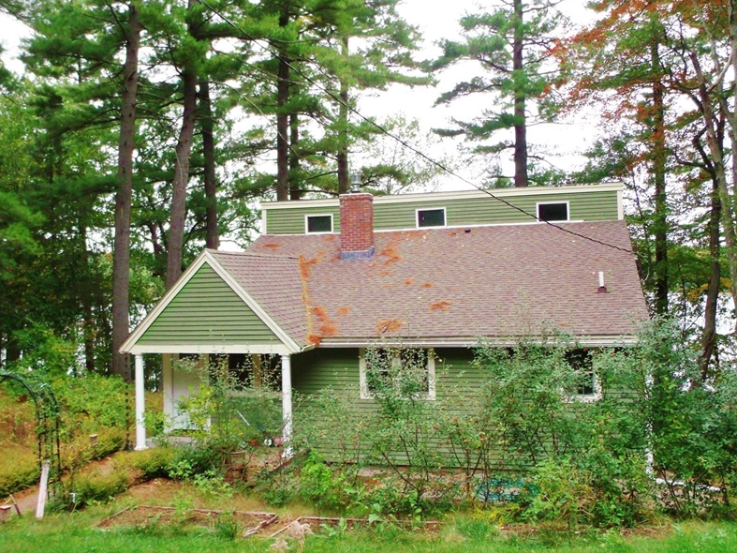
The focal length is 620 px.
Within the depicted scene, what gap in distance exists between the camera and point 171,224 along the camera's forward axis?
17.0 metres

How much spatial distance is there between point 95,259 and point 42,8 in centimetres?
1153

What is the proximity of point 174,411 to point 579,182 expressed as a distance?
16792 millimetres

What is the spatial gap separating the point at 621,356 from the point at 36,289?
784 inches

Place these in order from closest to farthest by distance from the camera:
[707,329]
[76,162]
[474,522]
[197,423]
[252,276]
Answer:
[474,522]
[197,423]
[252,276]
[707,329]
[76,162]

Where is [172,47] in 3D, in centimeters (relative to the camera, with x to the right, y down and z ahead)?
(-514, -600, 1581)

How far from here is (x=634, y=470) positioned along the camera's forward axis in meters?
7.67

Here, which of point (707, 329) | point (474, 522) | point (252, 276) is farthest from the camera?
point (707, 329)

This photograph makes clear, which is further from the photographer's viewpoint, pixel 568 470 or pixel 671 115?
pixel 671 115

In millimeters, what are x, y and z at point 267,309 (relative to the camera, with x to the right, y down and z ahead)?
(-2008, 654, 12145)

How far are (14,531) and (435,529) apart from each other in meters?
5.26

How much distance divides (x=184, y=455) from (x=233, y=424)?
93 cm

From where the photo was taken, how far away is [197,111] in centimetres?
1991

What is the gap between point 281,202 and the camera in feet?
61.0

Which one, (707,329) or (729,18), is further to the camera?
(707,329)

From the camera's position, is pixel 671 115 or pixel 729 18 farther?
pixel 671 115

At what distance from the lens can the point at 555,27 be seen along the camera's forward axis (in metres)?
22.2

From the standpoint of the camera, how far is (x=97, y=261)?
23.4 metres

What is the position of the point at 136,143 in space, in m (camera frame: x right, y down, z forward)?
(-9.15, -5.22, 23.80)

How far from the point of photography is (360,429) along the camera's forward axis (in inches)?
346

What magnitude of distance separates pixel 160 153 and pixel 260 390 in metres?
17.9

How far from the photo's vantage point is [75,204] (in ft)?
68.8

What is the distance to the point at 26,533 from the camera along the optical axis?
757 centimetres
